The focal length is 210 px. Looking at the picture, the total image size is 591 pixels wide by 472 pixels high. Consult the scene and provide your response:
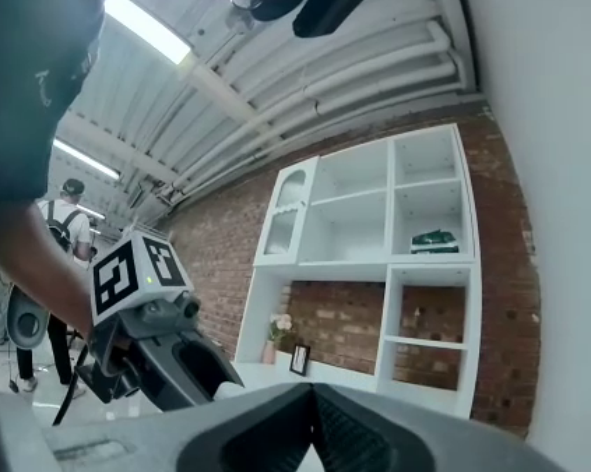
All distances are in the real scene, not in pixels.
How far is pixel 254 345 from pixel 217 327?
813mm

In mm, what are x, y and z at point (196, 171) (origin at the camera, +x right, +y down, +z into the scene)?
(-1347, -909, 2788)

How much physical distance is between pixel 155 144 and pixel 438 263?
13.222 ft

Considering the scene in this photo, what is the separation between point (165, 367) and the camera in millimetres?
127

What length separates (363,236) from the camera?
1.195 meters

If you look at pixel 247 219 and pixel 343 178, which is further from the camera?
pixel 247 219

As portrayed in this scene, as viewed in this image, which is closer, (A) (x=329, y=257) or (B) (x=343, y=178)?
(A) (x=329, y=257)

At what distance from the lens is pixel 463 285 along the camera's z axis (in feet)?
2.400

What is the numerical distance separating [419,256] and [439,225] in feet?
1.294

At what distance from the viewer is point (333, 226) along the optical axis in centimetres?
132.1

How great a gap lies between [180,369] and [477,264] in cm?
80.3

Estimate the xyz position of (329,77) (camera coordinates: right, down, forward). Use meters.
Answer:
(0.230, -1.228, 1.467)

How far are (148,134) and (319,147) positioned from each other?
275.2 centimetres

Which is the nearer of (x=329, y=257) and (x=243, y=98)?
(x=329, y=257)

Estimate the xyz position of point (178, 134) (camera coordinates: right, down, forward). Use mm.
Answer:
(-1719, -1527, 2877)

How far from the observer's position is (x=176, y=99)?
233.5 centimetres

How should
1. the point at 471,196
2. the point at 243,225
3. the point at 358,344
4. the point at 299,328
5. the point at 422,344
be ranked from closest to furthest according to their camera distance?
the point at 422,344 → the point at 471,196 → the point at 358,344 → the point at 299,328 → the point at 243,225

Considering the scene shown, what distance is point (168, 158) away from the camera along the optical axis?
337.6 cm

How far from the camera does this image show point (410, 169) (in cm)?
116.4

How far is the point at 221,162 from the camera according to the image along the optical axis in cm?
260.1

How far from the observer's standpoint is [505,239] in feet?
2.535

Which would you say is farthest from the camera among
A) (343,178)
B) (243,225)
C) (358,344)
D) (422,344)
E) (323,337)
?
(243,225)

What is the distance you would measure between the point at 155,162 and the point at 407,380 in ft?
14.833
